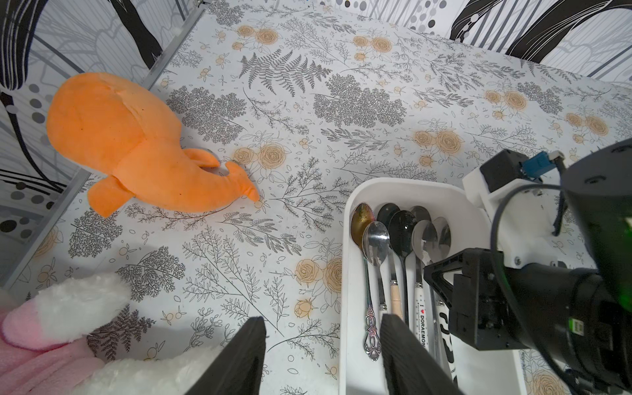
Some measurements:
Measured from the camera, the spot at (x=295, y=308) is 26.2 centimetres away.
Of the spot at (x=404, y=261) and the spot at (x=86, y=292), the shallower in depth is the spot at (x=86, y=292).
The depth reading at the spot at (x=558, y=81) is 42.4 centimetres.
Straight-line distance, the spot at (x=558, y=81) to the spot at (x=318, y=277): 56.7 centimetres.
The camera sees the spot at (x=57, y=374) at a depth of 17.4 centimetres.
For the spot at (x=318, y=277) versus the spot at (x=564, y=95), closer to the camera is the spot at (x=318, y=277).
